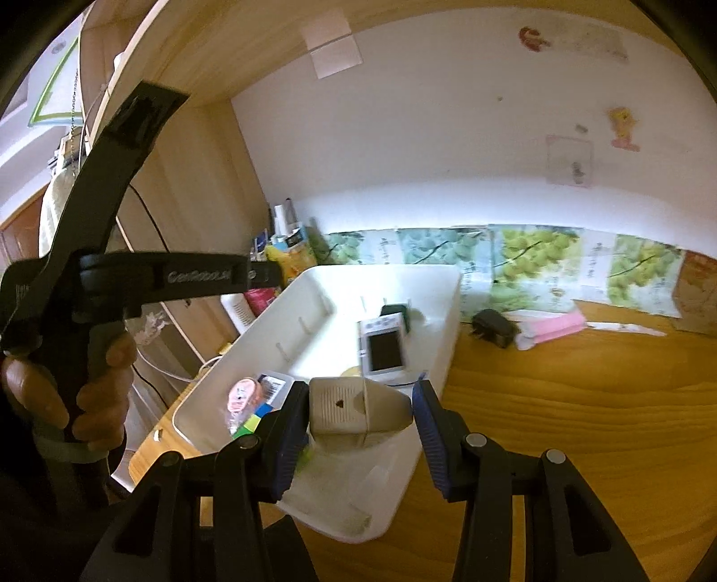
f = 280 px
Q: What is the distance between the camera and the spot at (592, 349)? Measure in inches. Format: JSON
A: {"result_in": 10.3}
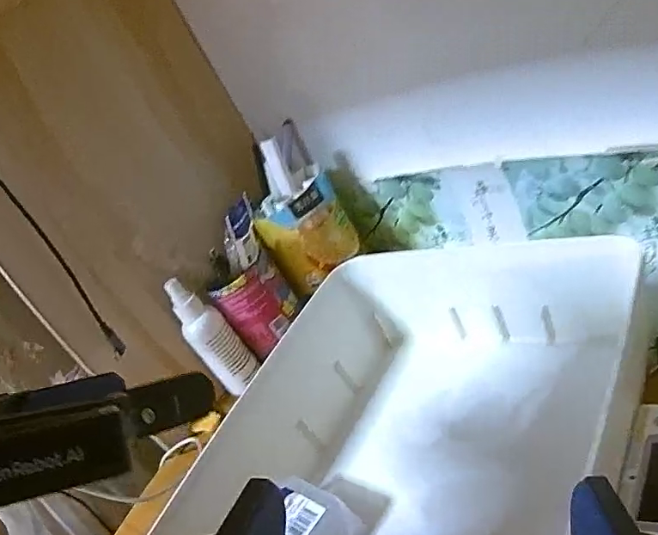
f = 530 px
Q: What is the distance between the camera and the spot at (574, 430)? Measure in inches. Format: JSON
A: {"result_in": 11.4}
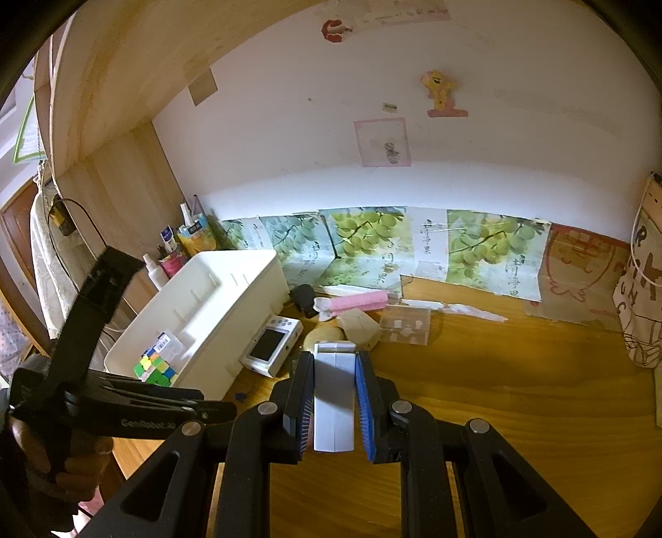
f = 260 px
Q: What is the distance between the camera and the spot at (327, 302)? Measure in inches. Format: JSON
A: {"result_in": 14.2}
